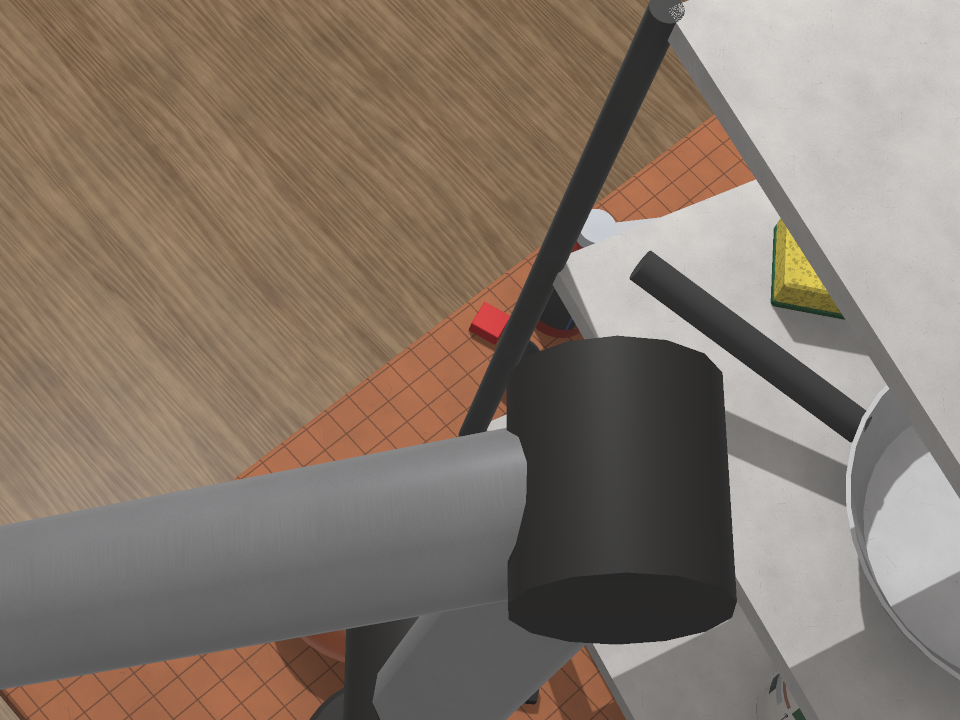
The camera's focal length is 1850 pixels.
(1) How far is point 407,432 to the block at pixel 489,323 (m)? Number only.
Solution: 0.11
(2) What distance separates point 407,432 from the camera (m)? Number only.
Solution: 1.45
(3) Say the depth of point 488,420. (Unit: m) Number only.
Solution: 1.41
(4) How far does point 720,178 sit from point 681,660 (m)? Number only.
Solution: 0.44
